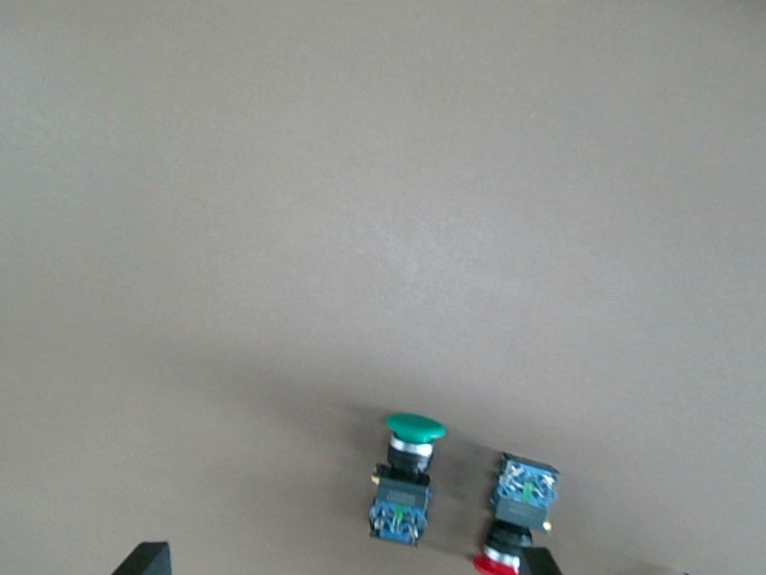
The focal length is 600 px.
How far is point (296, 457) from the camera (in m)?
0.41
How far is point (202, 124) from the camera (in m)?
0.40
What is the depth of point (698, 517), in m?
0.39
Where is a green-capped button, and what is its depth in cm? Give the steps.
Location: (410, 427)
Edge pixels: (390, 428), (444, 428)
Span in pixels = 444 − 390 = 54 px
True span ≈ 3.4 cm
Distance = focal length × true span / span in pixels = 600 × 3.4 / 54 = 37.8 cm
